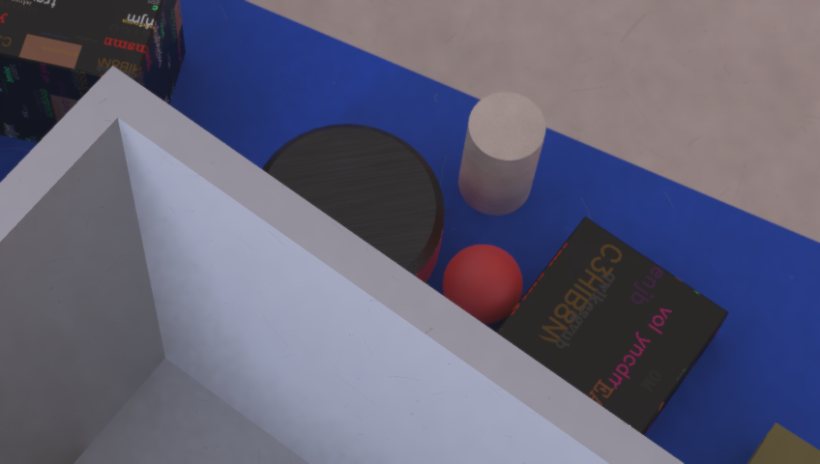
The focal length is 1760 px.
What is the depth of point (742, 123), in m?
1.75
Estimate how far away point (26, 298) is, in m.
0.59
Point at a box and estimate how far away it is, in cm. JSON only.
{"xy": [613, 325], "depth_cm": 75.5}
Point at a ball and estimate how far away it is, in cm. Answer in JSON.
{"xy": [483, 282], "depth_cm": 75.4}
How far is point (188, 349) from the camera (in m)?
0.73
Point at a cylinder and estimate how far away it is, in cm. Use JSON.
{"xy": [501, 153], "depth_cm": 75.7}
